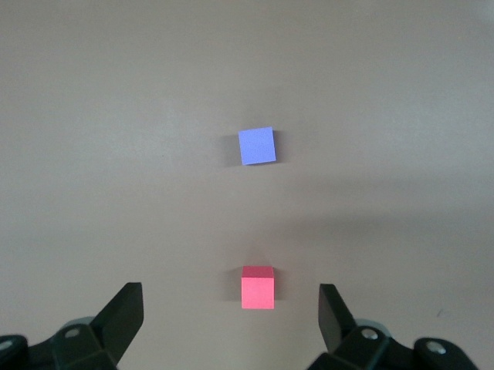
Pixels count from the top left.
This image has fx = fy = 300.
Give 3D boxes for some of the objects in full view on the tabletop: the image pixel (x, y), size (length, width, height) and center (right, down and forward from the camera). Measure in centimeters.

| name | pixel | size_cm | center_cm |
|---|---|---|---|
| pink cube | [257, 281] | [6.7, 5.9, 5.6] | [2.1, 19.5, 58.4] |

